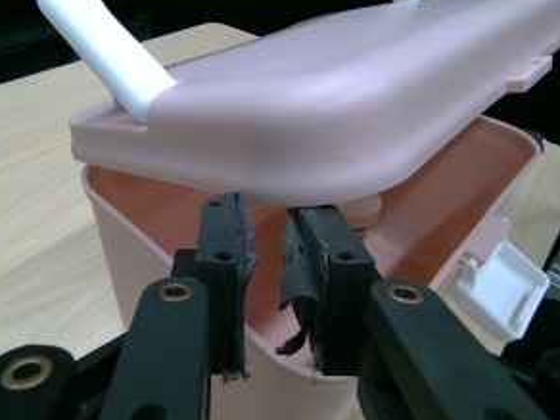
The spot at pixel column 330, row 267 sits 77 millimetres from the camera.
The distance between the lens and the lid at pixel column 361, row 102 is 95 millimetres.
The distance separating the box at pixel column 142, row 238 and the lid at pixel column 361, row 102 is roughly 106 millimetres.
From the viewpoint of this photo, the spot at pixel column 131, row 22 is 2249 millimetres away.
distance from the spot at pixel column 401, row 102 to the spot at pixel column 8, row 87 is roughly 560 millimetres
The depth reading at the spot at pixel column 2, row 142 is 405 millimetres.
